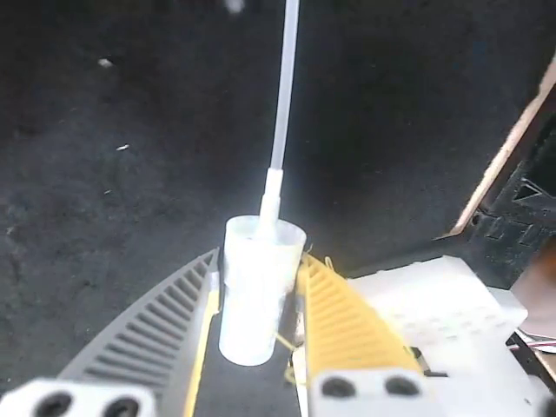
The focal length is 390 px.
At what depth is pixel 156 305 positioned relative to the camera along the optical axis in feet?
0.33

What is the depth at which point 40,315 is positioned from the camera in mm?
183

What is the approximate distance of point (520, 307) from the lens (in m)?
0.18

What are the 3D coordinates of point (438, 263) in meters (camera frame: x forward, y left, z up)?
(0.180, -0.077, -0.027)

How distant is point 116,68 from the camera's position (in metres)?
0.14

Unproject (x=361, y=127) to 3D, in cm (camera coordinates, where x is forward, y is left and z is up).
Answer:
(15.0, -3.6, 2.9)

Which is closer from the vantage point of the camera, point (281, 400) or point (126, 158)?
point (126, 158)

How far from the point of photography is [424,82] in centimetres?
14.3

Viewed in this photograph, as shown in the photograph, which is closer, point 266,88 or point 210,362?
point 266,88

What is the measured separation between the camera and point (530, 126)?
152mm

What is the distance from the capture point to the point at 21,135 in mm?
144

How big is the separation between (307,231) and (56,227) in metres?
0.10

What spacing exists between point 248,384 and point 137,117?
151 millimetres

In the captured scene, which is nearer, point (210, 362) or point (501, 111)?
point (501, 111)

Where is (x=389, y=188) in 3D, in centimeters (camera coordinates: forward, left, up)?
(16.3, -5.0, 0.6)

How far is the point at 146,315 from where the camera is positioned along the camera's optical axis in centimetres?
9.7

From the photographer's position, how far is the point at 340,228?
172mm

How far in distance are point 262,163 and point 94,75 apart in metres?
0.07

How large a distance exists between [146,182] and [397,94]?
0.10 m

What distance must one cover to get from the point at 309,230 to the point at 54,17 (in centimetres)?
12.1

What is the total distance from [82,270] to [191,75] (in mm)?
99
